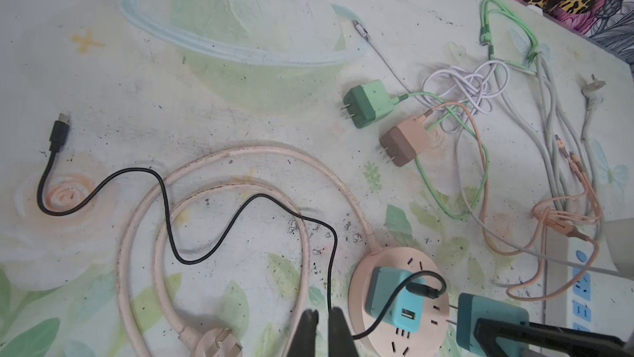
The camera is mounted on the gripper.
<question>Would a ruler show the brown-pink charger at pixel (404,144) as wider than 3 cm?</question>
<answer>yep</answer>
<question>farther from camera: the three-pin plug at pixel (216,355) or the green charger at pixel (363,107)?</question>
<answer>the green charger</answer>
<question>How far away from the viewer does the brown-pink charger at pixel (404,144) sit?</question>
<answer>approx. 300 mm</answer>
